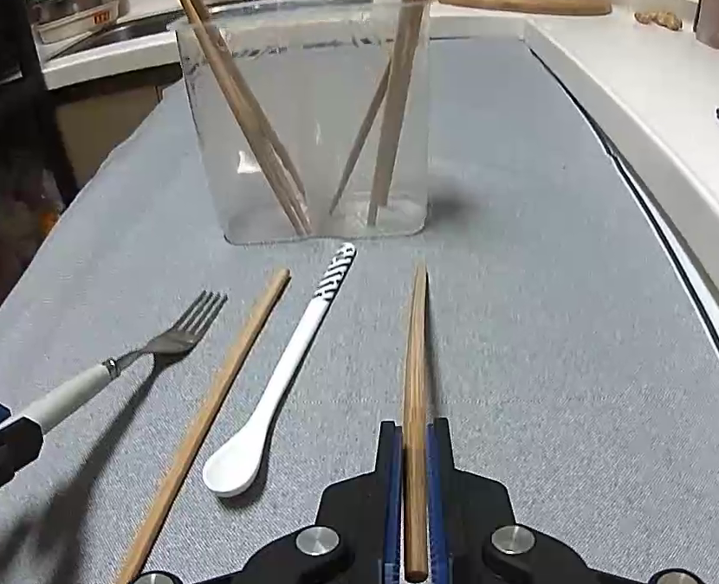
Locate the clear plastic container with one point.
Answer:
(309,123)

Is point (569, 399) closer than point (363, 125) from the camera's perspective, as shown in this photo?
Yes

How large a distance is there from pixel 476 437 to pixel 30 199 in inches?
38.63

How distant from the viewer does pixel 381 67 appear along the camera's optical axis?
0.928 ft

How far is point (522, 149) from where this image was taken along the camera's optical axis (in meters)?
0.435

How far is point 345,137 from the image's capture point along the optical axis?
0.314m

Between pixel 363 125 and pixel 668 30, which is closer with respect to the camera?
pixel 363 125

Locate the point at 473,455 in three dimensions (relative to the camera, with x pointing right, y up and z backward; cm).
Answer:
(4.8, -7.1, -21.8)

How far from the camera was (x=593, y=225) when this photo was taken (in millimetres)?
340

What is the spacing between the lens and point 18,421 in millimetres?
174

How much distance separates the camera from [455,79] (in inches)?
23.00

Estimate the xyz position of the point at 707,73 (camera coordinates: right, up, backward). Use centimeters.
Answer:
(40.6, 26.9, -49.5)

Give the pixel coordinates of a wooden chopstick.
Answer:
(415, 367)

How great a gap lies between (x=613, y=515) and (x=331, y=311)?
182 mm

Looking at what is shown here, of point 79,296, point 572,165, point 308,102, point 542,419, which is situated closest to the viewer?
point 542,419

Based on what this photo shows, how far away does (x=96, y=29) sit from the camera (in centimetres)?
108.4

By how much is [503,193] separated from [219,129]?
20.7 centimetres

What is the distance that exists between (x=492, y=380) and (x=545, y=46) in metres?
0.530

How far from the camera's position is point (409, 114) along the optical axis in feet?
0.995
